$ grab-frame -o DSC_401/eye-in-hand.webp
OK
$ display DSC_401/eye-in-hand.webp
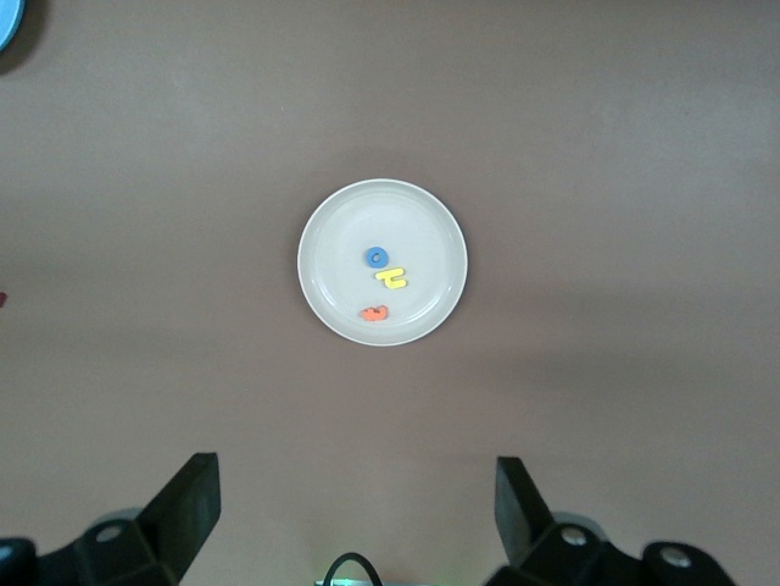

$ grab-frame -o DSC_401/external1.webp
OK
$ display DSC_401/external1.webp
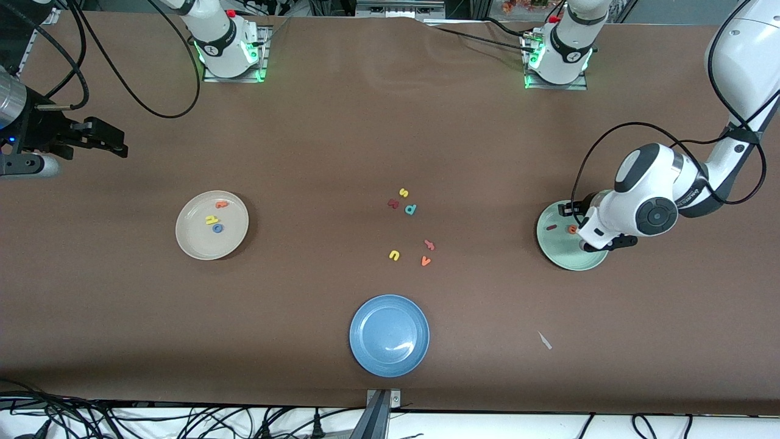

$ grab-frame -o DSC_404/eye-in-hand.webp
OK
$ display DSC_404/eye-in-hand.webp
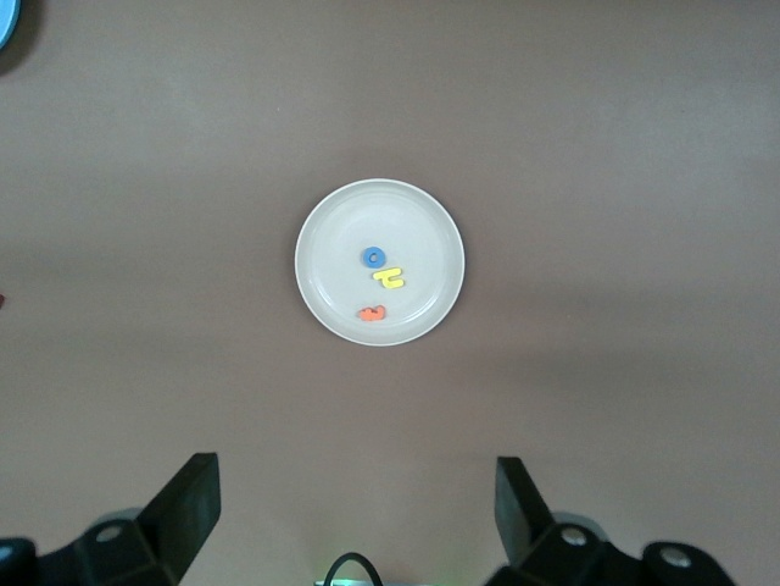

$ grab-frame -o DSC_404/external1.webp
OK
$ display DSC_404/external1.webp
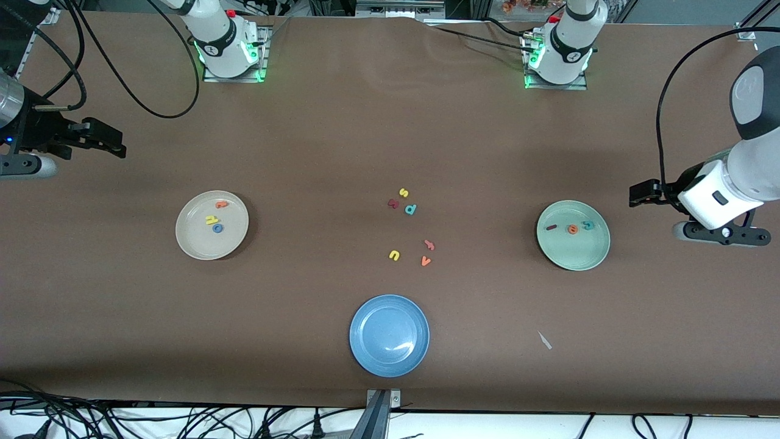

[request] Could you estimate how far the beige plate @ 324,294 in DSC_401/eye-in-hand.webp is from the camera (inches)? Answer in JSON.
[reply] {"estimate_in": 22.9}
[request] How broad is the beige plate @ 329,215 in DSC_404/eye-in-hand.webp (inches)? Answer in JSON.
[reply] {"estimate_in": 7.9}
